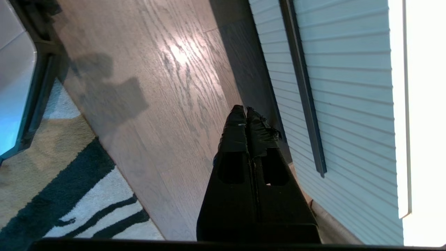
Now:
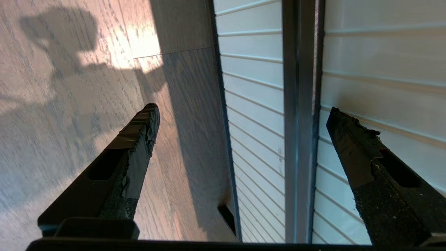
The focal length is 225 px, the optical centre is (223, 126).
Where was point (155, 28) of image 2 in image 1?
[212, 12]
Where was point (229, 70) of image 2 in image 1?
[259, 21]
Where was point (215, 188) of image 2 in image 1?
[263, 114]
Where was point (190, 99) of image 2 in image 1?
[238, 53]
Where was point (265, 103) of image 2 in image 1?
[278, 27]
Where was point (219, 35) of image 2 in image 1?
[251, 4]
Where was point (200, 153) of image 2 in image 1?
[250, 89]
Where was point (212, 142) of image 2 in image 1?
[256, 81]
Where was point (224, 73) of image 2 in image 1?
[256, 24]
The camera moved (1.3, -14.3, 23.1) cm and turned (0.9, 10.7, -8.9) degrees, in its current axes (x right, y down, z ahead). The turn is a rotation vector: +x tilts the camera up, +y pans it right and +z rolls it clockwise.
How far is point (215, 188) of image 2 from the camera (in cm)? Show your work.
In image 1: (263, 114)
Lens distortion: small
Corrected for the turn = (263, 114) rotated by (-0.9, -10.7, 8.9) degrees = (222, 121)
Shift in y = 121 - 188 = -67 px
Pixels from centre = 121 - 126 = -5 px
Depth = (focal length × move down - pixels from centre × move ahead) / shift = (225 × (-14.3) - (-5) × 23.1) / (-67) = (-3217.5 - (-115.5)) / (-67) = -3102 / (-67) = 46.3 cm
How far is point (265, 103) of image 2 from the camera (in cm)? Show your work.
In image 1: (278, 27)
Lens distortion: small
Corrected for the turn = (278, 27) rotated by (-0.9, -10.7, 8.9) degrees = (249, 40)
Shift in y = 40 - 103 = -63 px
Pixels from centre = 40 - 126 = -86 px
Depth = (focal length × move down - pixels from centre × move ahead) / shift = (225 × (-14.3) - (-86) × 23.1) / (-63) = (-3217.5 - (-1986.6)) / (-63) = -1230.9 / (-63) = 19.5 cm
